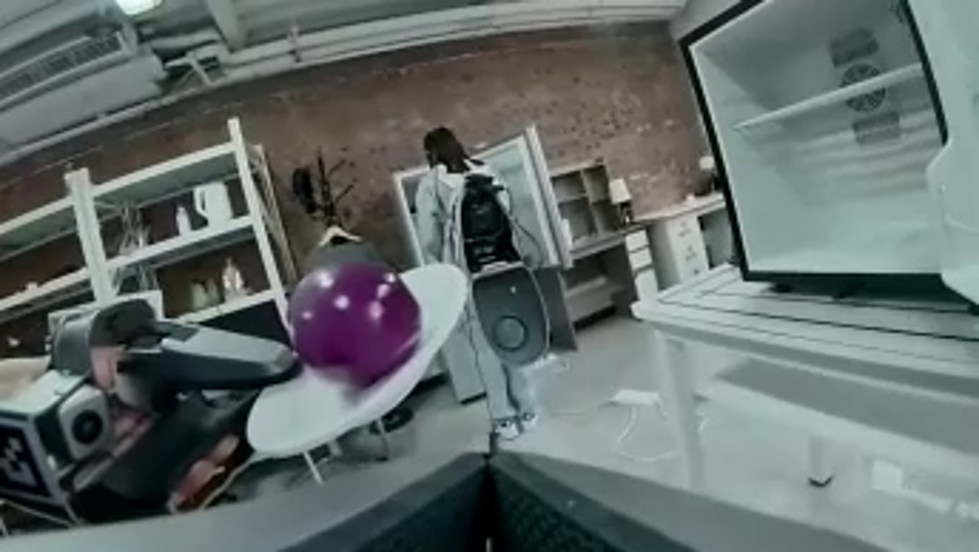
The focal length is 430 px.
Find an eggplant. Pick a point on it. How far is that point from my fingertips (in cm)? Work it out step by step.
Where the fingertips would meet: at (471, 450), depth ≈ 10.7 cm
Eggplant: at (345, 317), depth ≈ 13.6 cm
Ahead = object depth − fingertip depth = 13.6 − 10.7 = 2.9 cm
Right of the fingertips ≈ -4.3 cm
Down from the fingertips ≈ -3.0 cm
Straight-line distance = √(ahead² + right² + down²) = √(2.9² + (-4.3)² + (-3.0)²) = 6.0 cm
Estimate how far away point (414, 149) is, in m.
3.19
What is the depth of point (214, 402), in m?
0.22
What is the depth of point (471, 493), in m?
0.09
